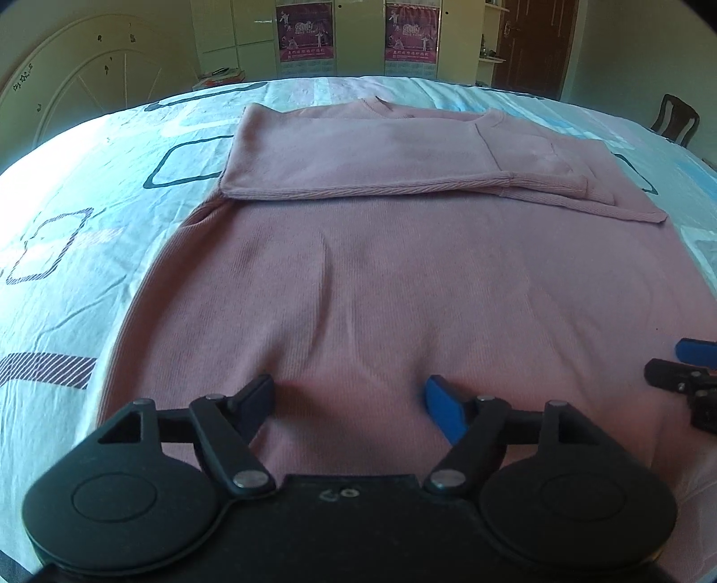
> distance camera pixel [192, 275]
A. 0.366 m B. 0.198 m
B. 0.198 m
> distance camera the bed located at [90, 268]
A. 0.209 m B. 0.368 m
A. 0.209 m
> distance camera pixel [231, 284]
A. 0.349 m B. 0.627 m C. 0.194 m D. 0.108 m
C. 0.194 m
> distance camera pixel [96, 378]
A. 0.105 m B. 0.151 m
B. 0.151 m
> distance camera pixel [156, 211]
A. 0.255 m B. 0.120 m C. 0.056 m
A. 0.255 m
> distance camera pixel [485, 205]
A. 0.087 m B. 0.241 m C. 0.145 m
B. 0.241 m
